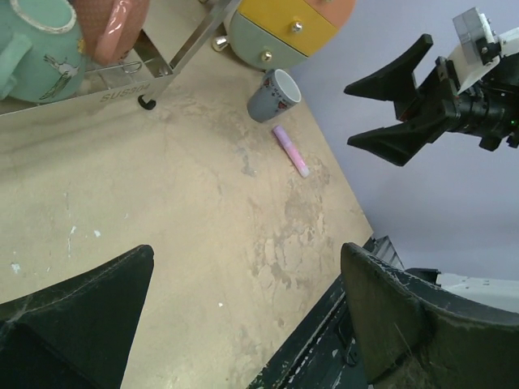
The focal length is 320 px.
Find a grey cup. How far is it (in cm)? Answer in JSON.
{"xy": [278, 93], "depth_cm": 54.2}
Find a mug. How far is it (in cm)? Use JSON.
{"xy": [42, 44], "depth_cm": 24.0}
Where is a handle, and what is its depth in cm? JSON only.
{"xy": [20, 44], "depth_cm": 23.0}
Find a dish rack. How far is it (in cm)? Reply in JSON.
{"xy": [138, 83], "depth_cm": 33.1}
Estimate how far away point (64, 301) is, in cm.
8.1
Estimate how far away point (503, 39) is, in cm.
34.4
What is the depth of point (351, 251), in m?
0.132
